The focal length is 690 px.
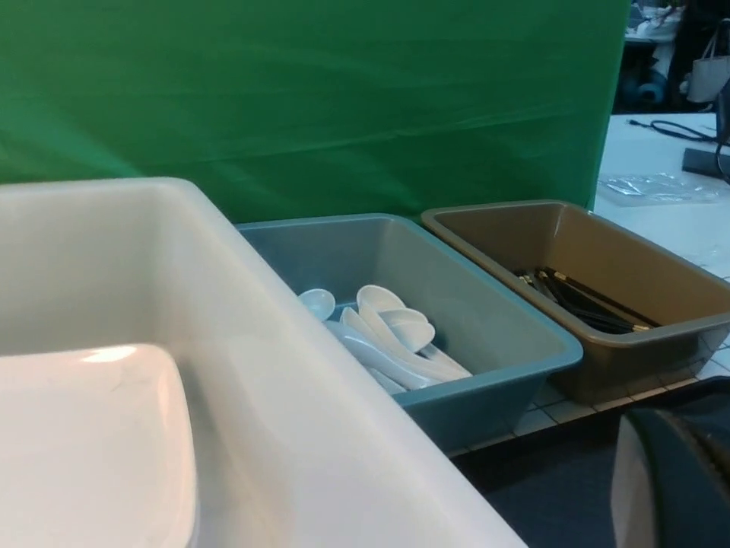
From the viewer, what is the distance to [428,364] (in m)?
0.577

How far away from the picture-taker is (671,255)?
27.80 inches

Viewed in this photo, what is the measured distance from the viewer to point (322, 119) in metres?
0.641

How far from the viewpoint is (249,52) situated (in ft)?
1.904

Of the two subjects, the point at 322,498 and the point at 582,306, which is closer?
the point at 322,498

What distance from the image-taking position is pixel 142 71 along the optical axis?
54.7cm

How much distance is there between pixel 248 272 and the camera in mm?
457

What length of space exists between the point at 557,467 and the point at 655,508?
45.2 cm

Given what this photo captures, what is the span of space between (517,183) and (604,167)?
0.509m

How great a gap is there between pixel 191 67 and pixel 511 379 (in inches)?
13.78

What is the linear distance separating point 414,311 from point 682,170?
86.7cm

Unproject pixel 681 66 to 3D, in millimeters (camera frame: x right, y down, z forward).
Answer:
(1587, -1041, 3368)

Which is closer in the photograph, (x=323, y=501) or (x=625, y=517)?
(x=625, y=517)

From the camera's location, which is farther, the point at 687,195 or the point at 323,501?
the point at 687,195

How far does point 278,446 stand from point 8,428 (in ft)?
0.664

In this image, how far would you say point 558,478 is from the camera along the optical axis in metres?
0.493

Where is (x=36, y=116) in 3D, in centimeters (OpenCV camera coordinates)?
(-23.9, -11.6, 52.6)

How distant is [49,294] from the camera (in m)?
0.558

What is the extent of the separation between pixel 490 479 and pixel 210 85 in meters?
0.382

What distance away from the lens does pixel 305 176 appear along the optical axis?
2.161 ft

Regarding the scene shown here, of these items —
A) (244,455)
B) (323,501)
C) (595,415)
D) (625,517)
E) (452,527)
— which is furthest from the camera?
(595,415)

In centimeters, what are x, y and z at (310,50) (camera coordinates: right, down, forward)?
(-4.7, -19.4, 60.7)

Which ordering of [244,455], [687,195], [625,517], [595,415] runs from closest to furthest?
[625,517]
[244,455]
[595,415]
[687,195]
